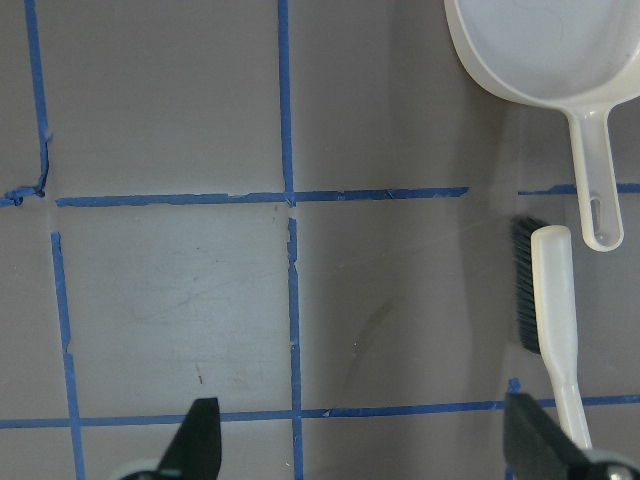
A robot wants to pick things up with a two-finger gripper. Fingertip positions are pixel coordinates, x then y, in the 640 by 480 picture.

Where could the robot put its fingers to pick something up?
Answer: [[509, 340], [585, 319]]

